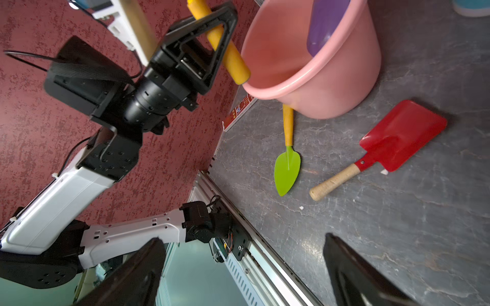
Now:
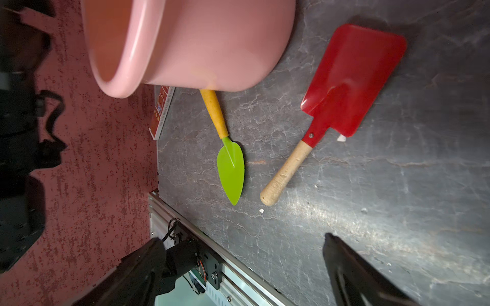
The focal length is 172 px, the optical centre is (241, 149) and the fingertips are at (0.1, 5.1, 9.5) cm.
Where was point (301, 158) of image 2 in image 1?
[350, 175]
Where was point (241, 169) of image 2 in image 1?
[295, 173]
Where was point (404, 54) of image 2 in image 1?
[444, 130]
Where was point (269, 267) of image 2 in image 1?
[293, 253]
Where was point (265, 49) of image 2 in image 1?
[348, 98]
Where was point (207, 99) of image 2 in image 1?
[286, 115]
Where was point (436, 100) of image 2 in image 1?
[460, 165]
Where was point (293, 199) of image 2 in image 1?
[332, 205]
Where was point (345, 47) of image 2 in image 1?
[404, 113]
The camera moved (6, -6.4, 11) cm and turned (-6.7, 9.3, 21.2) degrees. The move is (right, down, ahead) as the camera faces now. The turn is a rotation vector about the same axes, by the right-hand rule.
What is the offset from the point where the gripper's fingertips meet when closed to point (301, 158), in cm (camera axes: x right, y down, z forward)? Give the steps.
Match in image 1: (350, 175)
Lens distortion: small
Without the rotation = (350, 175) rotated by (6.7, -9.3, -21.2) degrees = (313, 121)
Disparity in y = 121 - 158 = -37 px
Pixels from centre = 121 - 149 = -28 px
Depth = (focal length × move down - pixels from centre × move ahead) / disparity = (172 × (-6.4) - (-28) × 11) / (-37) = (-1100.8 - (-308)) / (-37) = -792.8 / (-37) = 21.4 cm
Right of the camera = (x - centre x) × depth / focal length = (301 - 241) × 21.4 / 172 = 7.5 cm
Down from the camera = (y - centre y) × depth / focal length = (158 - 149) × 21.4 / 172 = 1.1 cm
From the fingertips = (right, down, depth) - fingertips = (7.5, 1.1, 21.4) - (0.1, 5.1, 9.5) = (7.4, -4.0, 11.9) cm
Would closing now pinch that exact spot? no
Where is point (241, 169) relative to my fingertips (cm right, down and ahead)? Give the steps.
Match in image 1: (295, 173)
Lens distortion: small
Without the rotation = (295, 173) rotated by (6.7, -9.3, -21.2) degrees = (267, 137)
Disparity in y = 137 - 169 = -32 px
Pixels from centre = 137 - 149 = -12 px
Depth = (focal length × move down - pixels from centre × move ahead) / disparity = (172 × (-6.4) - (-12) × 11) / (-32) = (-1100.8 - (-132)) / (-32) = -968.8 / (-32) = 30.3 cm
Right of the camera ≈ 0.0 cm
Down from the camera ≈ 3.3 cm
From the fingertips = (right, down, depth) - fingertips = (0.0, 3.3, 30.3) - (0.1, 5.1, 9.5) = (-0.1, -1.8, 20.8) cm
Would closing now pinch that exact spot? no
